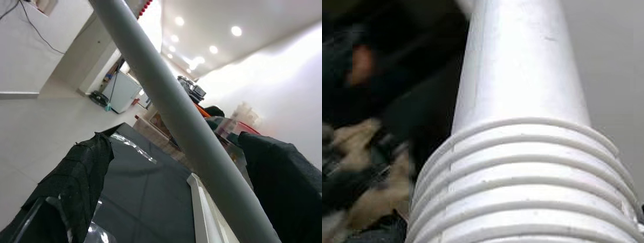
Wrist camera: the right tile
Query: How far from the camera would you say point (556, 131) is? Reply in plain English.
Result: Point (556, 131) appears at a camera distance of 83 millimetres.
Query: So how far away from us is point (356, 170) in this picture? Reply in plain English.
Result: The estimated depth of point (356, 170) from the camera is 298 millimetres.
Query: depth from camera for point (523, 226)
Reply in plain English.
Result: Along the camera's viewing axis, point (523, 226) is 68 millimetres out.
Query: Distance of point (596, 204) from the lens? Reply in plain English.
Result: The range from the camera to point (596, 204) is 75 millimetres.
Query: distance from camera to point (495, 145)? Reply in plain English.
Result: In this image, the depth of point (495, 145) is roughly 82 millimetres.
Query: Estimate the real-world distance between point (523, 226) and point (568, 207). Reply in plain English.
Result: The actual distance between point (523, 226) and point (568, 207) is close to 9 millimetres.
